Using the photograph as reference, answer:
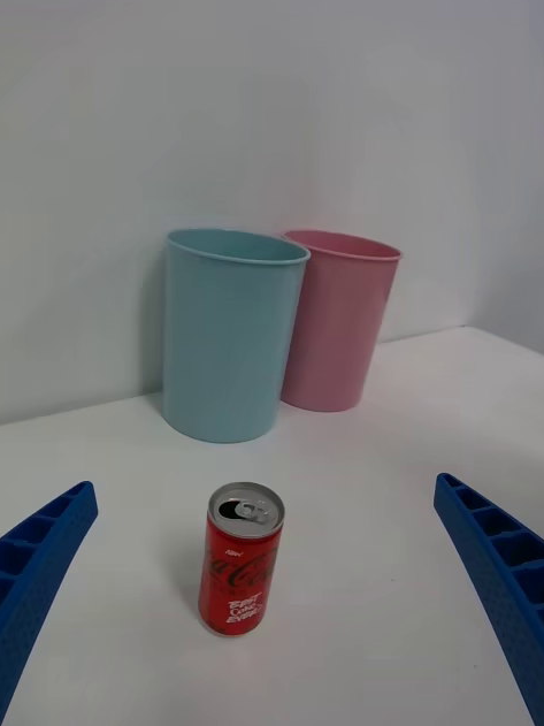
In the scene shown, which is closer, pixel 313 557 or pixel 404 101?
pixel 313 557

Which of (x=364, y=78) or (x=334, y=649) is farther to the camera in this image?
(x=364, y=78)

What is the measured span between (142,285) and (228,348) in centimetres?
15.4

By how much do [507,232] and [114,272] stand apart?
0.886 meters

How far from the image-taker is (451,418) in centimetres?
66.7

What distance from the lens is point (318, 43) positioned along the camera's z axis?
1.839 feet

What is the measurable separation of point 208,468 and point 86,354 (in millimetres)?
207

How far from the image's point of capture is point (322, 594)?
1.196 ft

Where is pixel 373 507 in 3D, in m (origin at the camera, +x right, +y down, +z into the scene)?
(0.105, 0.150, 0.468)

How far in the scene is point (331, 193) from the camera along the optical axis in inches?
26.38

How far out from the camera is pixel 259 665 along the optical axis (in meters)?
0.306

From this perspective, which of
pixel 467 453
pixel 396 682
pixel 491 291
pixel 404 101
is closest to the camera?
pixel 396 682

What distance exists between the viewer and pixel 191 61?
1.583ft

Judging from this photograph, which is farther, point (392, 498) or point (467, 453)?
point (467, 453)

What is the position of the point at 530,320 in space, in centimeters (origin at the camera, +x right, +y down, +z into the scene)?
(73.2, -12.0, 127.3)

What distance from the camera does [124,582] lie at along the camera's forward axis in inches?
13.88

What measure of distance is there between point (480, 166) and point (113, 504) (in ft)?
2.818

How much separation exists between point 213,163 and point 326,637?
50.3 centimetres

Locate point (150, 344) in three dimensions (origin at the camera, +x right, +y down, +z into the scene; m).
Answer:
(-0.160, -0.024, 0.592)

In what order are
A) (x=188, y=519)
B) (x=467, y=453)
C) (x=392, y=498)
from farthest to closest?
(x=467, y=453) > (x=392, y=498) > (x=188, y=519)

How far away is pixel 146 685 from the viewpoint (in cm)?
28.6

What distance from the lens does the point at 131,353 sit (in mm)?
581

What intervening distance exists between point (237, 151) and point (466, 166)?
0.497 metres
